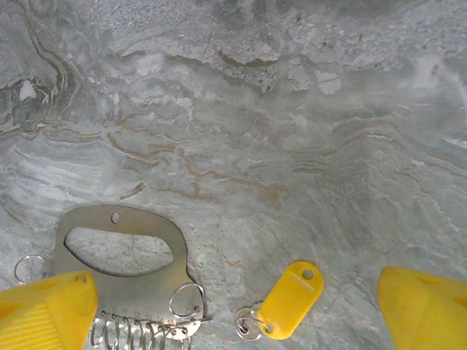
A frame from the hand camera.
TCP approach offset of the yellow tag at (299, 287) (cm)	4.6
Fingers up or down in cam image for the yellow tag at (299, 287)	down
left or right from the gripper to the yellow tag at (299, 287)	right
